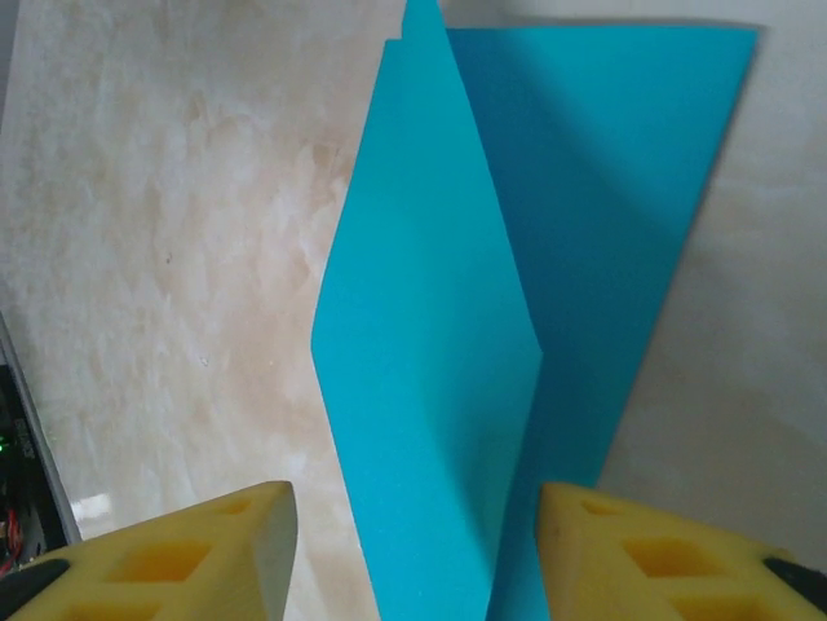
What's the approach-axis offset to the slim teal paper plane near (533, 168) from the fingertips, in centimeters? 4.7
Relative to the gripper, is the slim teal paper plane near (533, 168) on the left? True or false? false
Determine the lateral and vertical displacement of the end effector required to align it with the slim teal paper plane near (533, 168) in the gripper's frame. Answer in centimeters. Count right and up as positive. 2.6, 5.3
